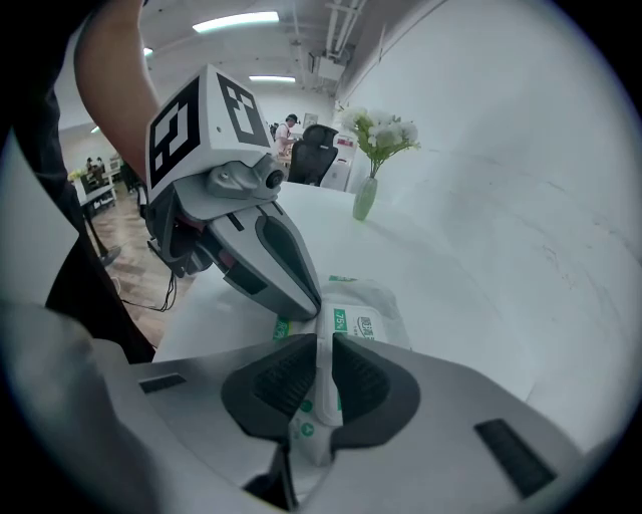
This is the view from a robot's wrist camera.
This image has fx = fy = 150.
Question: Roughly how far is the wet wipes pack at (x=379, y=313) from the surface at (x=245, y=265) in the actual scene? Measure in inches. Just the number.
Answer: 5.2

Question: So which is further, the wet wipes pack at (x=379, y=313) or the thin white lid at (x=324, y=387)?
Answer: wet wipes pack

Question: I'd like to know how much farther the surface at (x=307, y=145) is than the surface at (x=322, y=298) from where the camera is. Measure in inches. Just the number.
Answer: 39.9

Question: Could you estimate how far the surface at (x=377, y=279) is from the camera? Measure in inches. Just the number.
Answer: 10.2

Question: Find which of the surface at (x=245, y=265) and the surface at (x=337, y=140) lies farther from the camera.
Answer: surface at (x=337, y=140)

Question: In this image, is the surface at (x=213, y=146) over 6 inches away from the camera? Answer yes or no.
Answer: No.

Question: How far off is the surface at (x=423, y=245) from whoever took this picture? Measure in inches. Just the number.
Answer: 16.8

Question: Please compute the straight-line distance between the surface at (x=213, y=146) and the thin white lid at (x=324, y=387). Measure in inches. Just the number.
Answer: 6.5

